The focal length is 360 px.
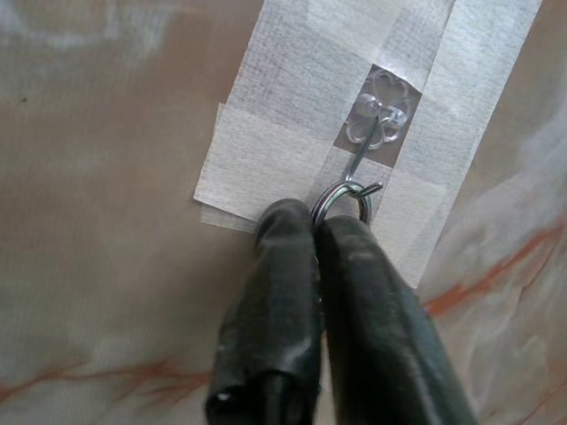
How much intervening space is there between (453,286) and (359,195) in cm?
7.9

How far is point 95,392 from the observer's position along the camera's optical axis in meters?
0.11

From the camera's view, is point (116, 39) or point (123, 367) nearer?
point (116, 39)

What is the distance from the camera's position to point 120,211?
92 millimetres

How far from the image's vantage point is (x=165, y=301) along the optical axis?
0.11 meters

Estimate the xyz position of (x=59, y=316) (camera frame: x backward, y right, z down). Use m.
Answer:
(-0.097, -0.061, 0.029)

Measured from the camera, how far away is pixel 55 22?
0.07 metres

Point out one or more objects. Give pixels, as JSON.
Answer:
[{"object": "metal key ring", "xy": [341, 199]}]

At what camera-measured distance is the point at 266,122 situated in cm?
9.7

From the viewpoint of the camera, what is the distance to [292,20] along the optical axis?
0.292 feet

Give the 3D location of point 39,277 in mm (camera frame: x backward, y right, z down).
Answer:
(-91, -63, 18)

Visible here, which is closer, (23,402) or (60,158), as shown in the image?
(60,158)

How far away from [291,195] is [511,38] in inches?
3.45

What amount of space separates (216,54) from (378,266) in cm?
6.2

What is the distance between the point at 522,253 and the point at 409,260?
0.237 ft

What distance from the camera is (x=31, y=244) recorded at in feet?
0.29

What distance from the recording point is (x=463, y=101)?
0.12 metres
